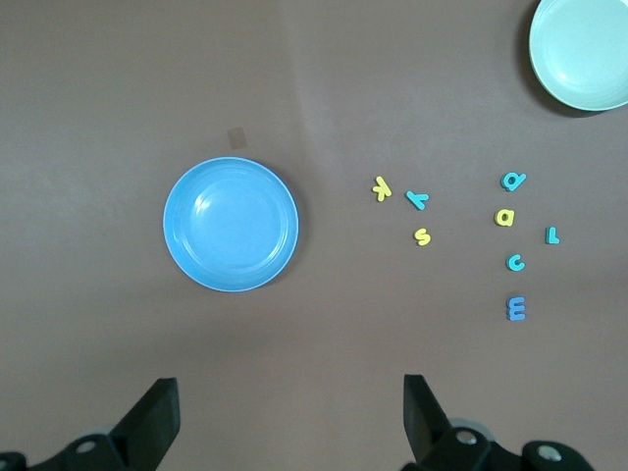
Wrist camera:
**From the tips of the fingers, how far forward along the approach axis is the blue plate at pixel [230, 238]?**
415 mm

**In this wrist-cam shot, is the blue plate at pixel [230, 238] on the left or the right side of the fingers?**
left

